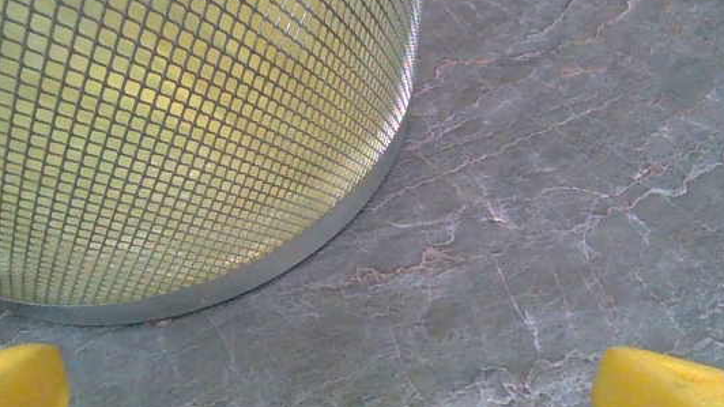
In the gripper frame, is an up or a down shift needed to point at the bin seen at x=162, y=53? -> up
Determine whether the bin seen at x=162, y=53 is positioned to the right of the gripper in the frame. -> nope
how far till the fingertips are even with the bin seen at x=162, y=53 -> roughly 3.3 cm
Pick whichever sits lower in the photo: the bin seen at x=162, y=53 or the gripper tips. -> the gripper tips
